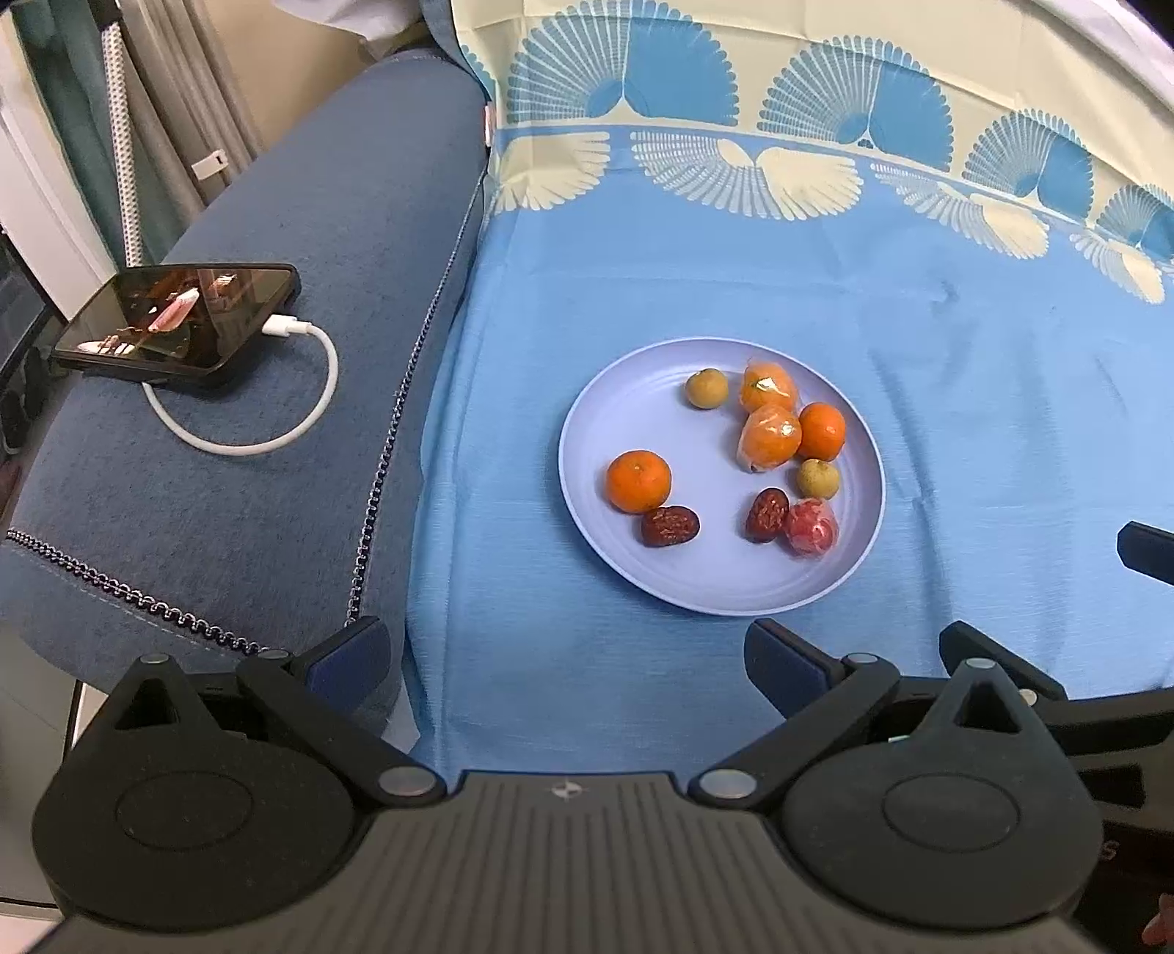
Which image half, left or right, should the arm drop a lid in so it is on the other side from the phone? right
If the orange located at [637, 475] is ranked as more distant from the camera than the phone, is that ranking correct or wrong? correct
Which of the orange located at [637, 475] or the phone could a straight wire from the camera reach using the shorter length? the phone
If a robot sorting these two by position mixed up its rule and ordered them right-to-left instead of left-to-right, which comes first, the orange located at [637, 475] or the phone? the orange
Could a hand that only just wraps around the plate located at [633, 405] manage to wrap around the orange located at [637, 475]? yes
